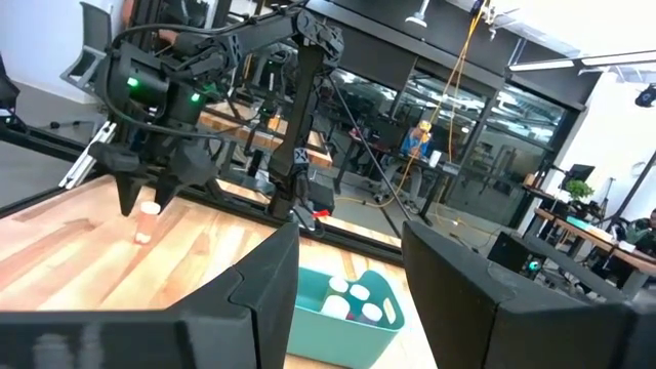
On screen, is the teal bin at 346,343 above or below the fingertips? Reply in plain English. The teal bin at 346,343 appears below the fingertips in the image.
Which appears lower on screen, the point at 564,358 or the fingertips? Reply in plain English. In the image, the point at 564,358 appears lower than the fingertips.
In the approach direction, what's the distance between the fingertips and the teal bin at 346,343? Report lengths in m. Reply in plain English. The axial distance from the jaws to the teal bin at 346,343 is 0.198 meters.
